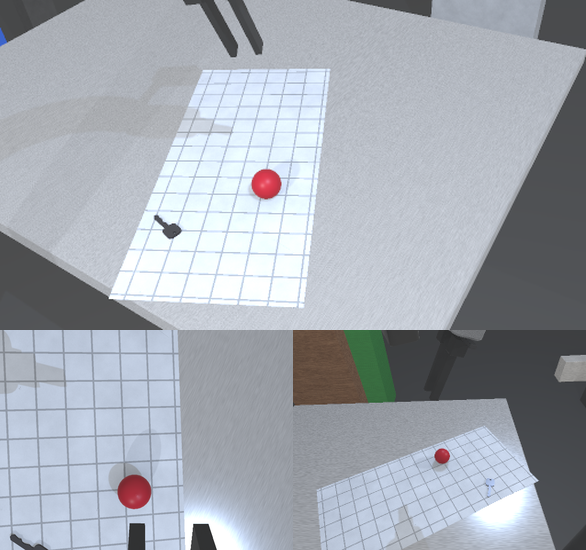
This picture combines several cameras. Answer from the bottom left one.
Question: Which of the two, the point at (276, 493) or the ball at pixel (134, 492), is further from the camera?
Answer: The point at (276, 493)

Question: At what distance from the camera does the key at pixel (25, 545) appear (centimeters)?
Answer: 32.0cm

Question: What's the camera's distance to the point at (273, 355) (centimeters)?
Answer: 36.7cm

Question: Calculate the distance from the key at pixel (25, 545) to the point at (220, 461). Measure in centimeters.
Answer: 25.9cm

